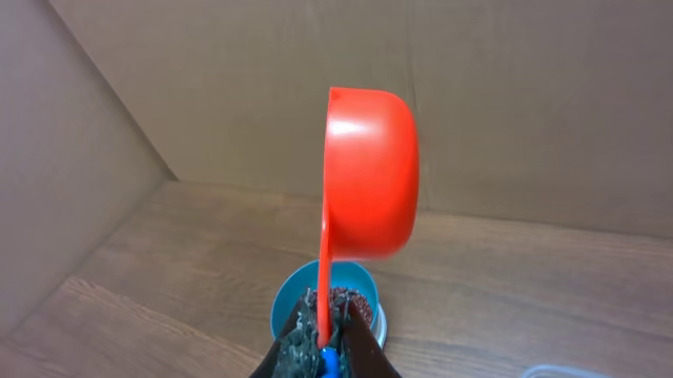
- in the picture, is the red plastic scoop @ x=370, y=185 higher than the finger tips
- Yes.
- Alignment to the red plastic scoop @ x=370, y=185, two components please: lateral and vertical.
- Right by 1 centimetre, then up by 4 centimetres.
